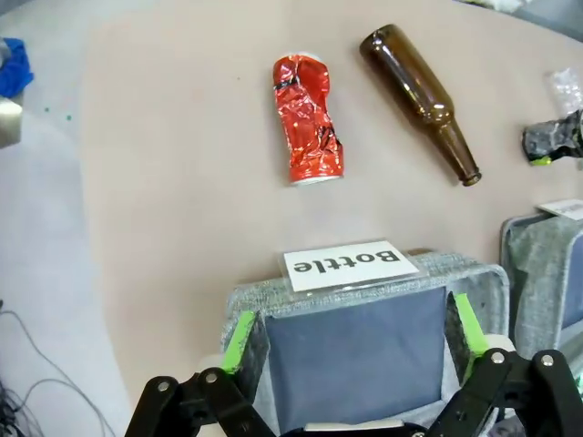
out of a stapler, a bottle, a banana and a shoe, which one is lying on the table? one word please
bottle
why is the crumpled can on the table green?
the crumpled can is actually red, not green.
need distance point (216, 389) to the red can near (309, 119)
24.5 cm.
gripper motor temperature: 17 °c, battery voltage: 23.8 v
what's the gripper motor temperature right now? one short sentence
the gripper motor is at 17 °c.
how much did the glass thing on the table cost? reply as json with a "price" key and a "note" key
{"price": null, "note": "can't tell the price from a photo"}
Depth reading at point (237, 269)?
32.0 cm.
